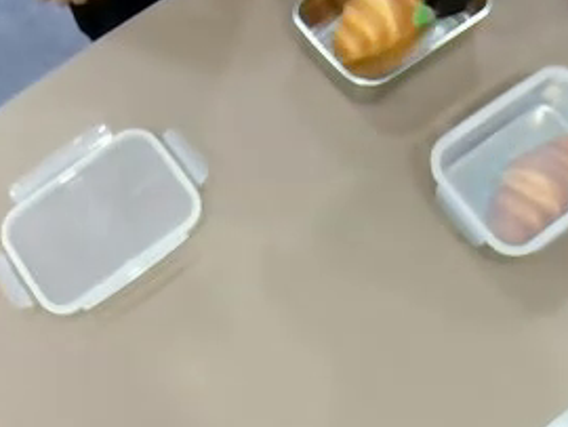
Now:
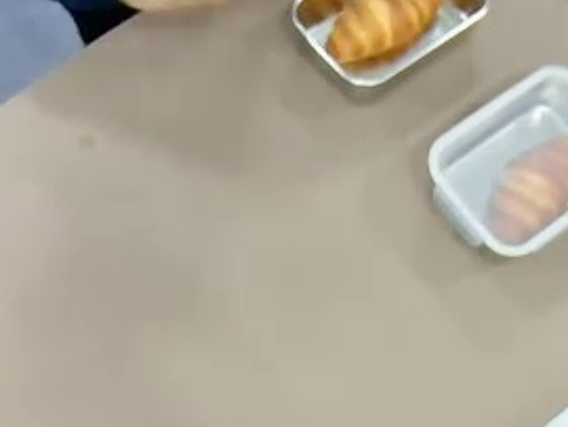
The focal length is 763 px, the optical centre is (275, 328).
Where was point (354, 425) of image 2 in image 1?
[356, 425]
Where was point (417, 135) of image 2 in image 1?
[419, 135]
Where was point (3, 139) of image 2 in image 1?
[5, 139]
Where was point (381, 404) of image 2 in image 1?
[384, 404]
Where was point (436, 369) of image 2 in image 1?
[438, 368]
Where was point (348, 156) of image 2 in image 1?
[350, 156]
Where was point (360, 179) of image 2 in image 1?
[363, 179]
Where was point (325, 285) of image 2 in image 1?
[327, 284]
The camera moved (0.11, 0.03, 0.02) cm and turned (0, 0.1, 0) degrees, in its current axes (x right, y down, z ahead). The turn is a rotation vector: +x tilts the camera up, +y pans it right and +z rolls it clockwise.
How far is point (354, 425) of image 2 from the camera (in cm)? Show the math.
In image 1: (356, 425)
Lens distortion: small
With the camera's turn undone = (356, 425) rotated by (0, -0.1, 0) degrees = (355, 425)
Shift in x = 355 - 354 = 1 px, too small to triangulate
Estimated depth ≈ 69.0 cm
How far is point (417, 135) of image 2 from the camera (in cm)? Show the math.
In image 1: (419, 135)
Lens distortion: too large to triangulate
Estimated depth ≈ 74.1 cm
